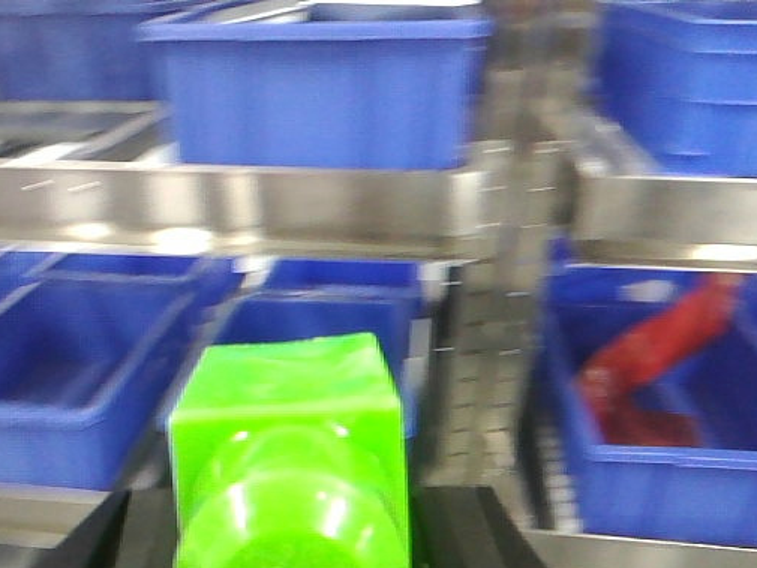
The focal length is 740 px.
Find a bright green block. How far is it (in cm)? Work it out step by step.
Position in the image: (293, 565)
Edges: (181, 532), (407, 525)
Size in the image = √((407 − 181)² + (532 − 525)²) = 226 px
Real size ≈ 3.0 cm
Depth = focal length × real size / size in the image = 740 × 3.0 / 226 = 9.8 cm
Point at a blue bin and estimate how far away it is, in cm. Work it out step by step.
Position in the image: (342, 89)
Edges: (167, 82), (474, 89)
Size in the image = √((474 − 167)² + (89 − 82)²) = 307 px
Real size ≈ 34.5 cm
Depth = focal length × real size / size in the image = 740 × 34.5 / 307 = 83.2 cm
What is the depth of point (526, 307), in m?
0.95
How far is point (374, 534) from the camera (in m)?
0.10
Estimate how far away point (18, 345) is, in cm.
127.2
